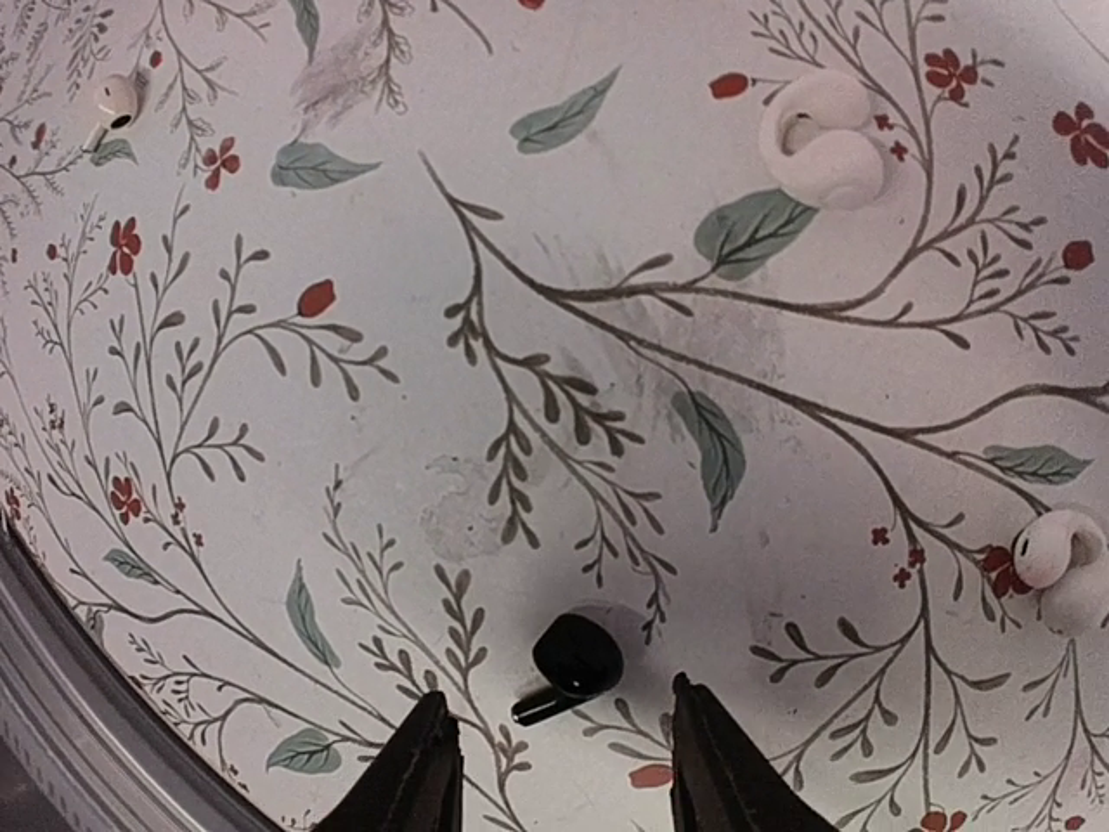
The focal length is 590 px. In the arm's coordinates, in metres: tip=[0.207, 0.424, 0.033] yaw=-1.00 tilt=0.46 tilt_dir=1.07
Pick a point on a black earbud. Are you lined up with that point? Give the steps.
Black earbud: pixel (576, 654)
Where the gripper would land: (584, 669)
Error right in the image ≈ -0.001 m
Error up in the image ≈ 0.003 m
Image right, in the arm's axes = (cos(yaw), sin(yaw)) = (cos(-1.00), sin(-1.00)) = (0.540, -0.841)
Image up, in the arm's axes = (-sin(yaw), cos(yaw)) = (0.841, 0.540)
Move = error right * image right + error up * image up = -0.001 * (0.540, -0.841) + 0.003 * (0.841, 0.540) = (0.002, 0.002) m
Target = tip + move = (0.207, 0.424) + (0.002, 0.002) = (0.209, 0.426) m
Distance to move = sqrt(0.002^2 + 0.002^2) = 0.003 m
Lined up (within 0.02 m)? 0.003 < 0.02, so yes
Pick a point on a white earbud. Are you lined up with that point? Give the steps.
White earbud: pixel (815, 148)
Where the gripper would land: (584, 669)
Error right in the image ≈ 0.046 m
Error up in the image ≈ 0.098 m
Image right, in the arm's axes = (cos(yaw), sin(yaw)) = (cos(-1.00), sin(-1.00)) = (0.540, -0.841)
Image up, in the arm's axes = (-sin(yaw), cos(yaw)) = (0.841, 0.540)
Move = error right * image right + error up * image up = 0.046 * (0.540, -0.841) + 0.098 * (0.841, 0.540) = (0.107, 0.014) m
Target = tip + move = (0.207, 0.424) + (0.107, 0.014) = (0.314, 0.438) m
Distance to move = sqrt(0.107^2 + 0.014^2) = 0.108 m
Lined up (within 0.02 m)? 0.108 >= 0.02, so no
